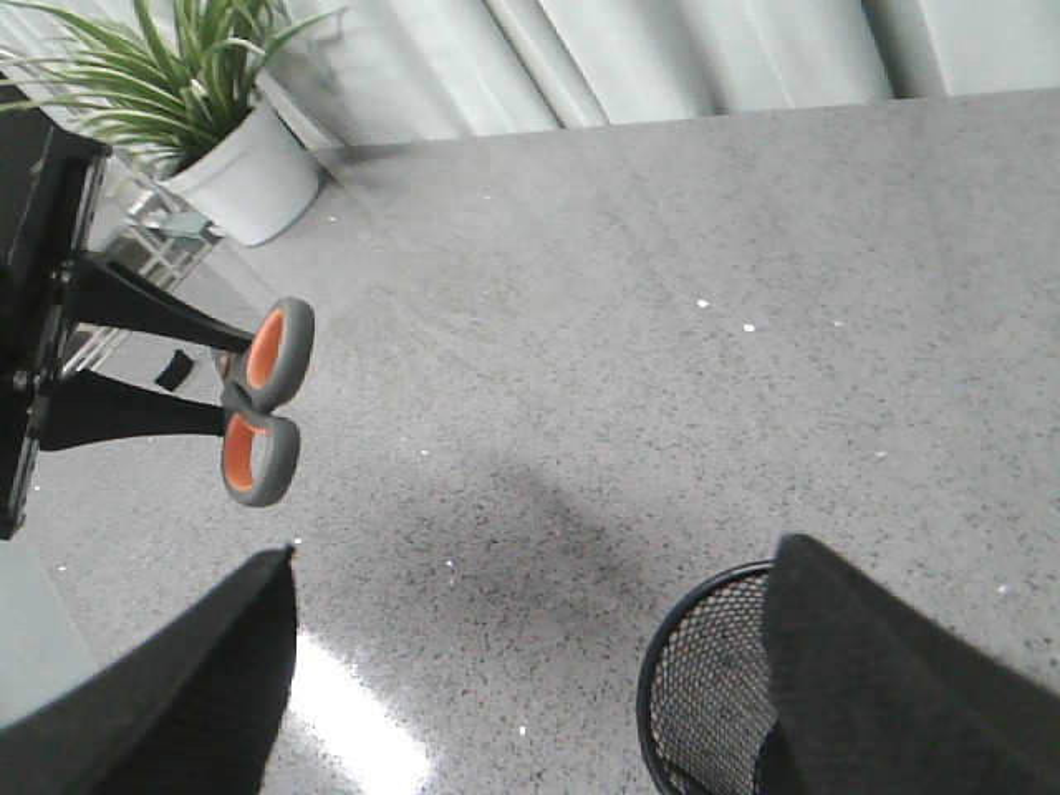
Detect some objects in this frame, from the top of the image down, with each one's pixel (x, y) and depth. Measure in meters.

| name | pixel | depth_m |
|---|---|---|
| green potted plant | [187, 105] | 0.983 |
| black mesh cup | [706, 714] | 0.285 |

